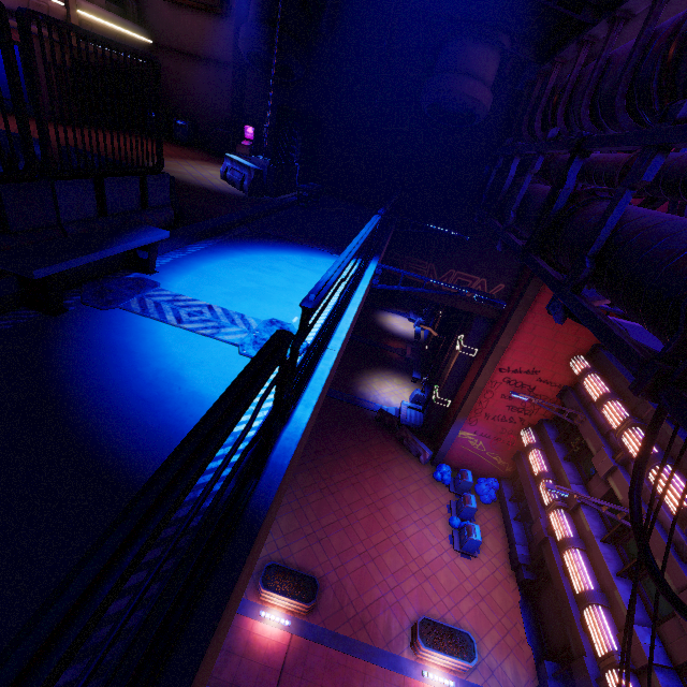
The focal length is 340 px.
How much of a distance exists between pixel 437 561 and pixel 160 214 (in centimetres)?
1745

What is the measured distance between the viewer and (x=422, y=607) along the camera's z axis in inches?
555

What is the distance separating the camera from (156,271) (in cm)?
559

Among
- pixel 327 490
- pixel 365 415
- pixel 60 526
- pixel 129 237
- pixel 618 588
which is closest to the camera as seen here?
pixel 60 526

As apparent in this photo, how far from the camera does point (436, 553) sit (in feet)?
53.1

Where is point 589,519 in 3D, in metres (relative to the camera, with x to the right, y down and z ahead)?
(9.35, 6.66, 13.04)

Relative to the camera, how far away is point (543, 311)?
1535 cm

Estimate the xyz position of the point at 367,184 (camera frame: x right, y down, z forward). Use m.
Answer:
(1.15, -7.58, 16.34)

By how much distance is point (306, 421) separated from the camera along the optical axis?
3352mm

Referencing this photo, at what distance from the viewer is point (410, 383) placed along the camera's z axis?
27.6 metres

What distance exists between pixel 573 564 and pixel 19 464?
16004 millimetres

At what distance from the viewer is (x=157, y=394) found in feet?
11.1

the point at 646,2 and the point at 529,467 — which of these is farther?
the point at 529,467

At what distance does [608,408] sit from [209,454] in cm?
1571

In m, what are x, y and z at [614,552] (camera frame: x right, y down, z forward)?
(9.41, 7.25, 11.93)

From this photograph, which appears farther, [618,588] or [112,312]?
[618,588]

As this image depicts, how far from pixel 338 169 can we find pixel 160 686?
17.7 metres

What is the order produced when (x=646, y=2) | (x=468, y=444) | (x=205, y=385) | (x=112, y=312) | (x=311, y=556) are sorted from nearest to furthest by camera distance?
(x=205, y=385), (x=112, y=312), (x=646, y=2), (x=311, y=556), (x=468, y=444)

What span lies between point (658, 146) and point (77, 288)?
7695 millimetres

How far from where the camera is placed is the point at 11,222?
438cm

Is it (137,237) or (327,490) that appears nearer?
(137,237)

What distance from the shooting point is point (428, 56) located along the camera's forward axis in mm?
13422

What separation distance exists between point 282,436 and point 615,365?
16.0 meters
